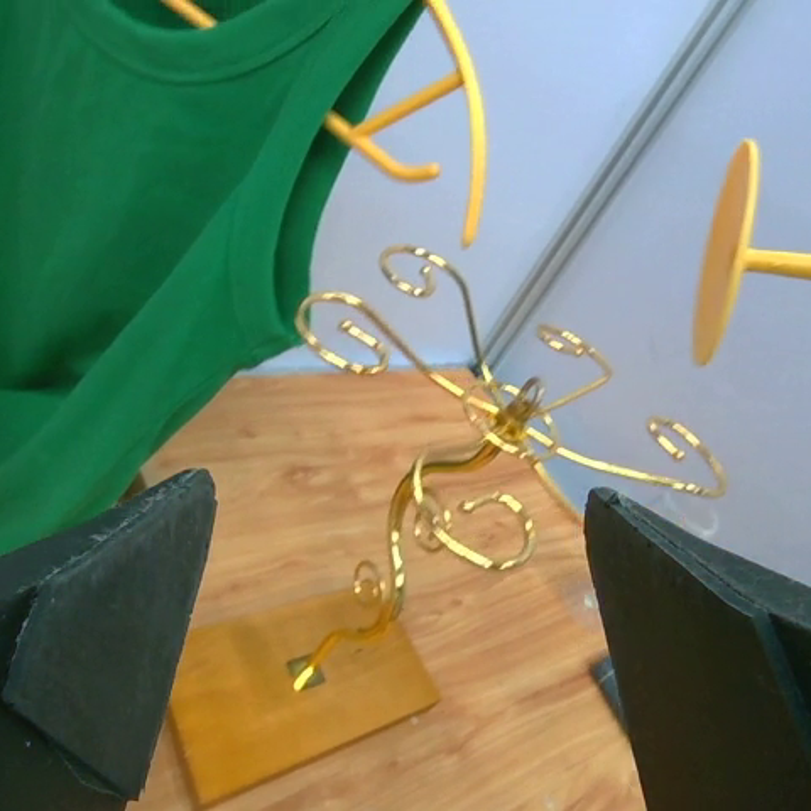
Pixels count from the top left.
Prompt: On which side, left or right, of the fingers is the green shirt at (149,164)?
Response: For the green shirt at (149,164), it's left.

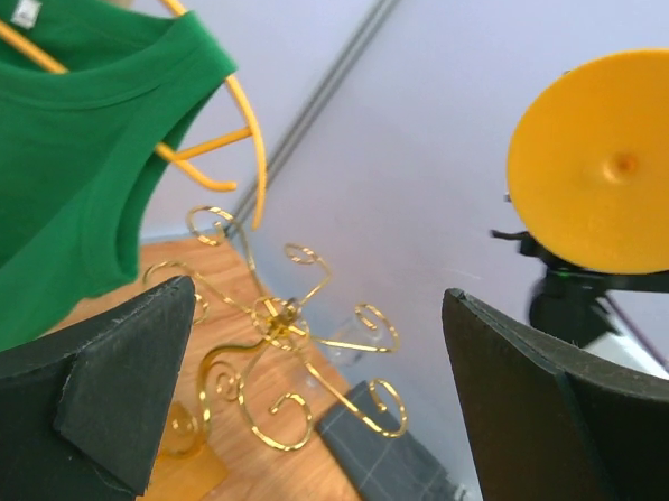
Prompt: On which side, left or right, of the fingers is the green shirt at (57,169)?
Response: For the green shirt at (57,169), it's left.

